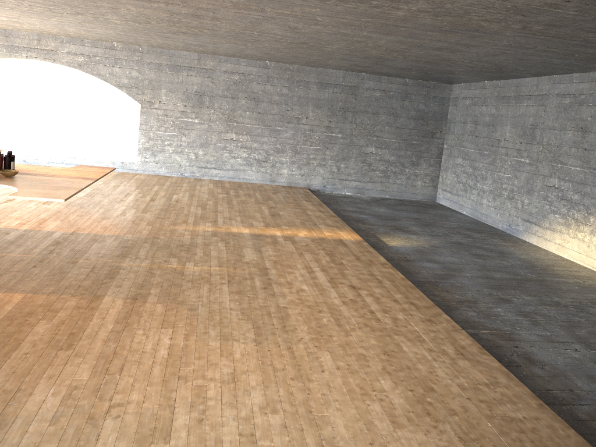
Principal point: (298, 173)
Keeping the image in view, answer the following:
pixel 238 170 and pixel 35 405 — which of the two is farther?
pixel 238 170

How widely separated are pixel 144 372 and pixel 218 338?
0.62m

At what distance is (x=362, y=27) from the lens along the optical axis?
551cm

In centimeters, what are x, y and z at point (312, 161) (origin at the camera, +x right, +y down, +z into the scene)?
(30, -26, 1090)

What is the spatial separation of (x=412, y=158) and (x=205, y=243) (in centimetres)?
669

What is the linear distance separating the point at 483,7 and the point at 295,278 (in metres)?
2.84

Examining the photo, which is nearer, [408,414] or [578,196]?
[408,414]

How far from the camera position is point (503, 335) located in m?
4.17

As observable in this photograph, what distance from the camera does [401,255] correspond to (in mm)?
6370

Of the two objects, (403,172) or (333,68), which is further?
(403,172)

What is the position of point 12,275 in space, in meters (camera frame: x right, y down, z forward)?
(-2.29, 0.81, 4.12)

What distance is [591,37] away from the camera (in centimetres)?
480

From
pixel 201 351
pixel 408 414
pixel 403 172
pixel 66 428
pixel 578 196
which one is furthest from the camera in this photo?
pixel 403 172

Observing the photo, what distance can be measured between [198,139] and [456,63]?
529 centimetres

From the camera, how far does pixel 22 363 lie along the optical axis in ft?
9.27

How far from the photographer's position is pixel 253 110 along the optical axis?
34.7 feet

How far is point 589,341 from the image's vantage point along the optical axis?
13.9 ft

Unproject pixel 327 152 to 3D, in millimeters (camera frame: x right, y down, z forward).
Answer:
(625, -442, 10926)

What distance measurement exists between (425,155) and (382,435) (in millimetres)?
9235

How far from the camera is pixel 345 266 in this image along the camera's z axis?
17.5 ft

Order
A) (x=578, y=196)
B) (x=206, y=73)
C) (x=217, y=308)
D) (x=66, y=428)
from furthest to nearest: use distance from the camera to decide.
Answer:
(x=206, y=73) > (x=578, y=196) > (x=217, y=308) > (x=66, y=428)

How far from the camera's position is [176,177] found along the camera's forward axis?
409 inches

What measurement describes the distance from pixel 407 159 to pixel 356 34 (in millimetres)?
5658
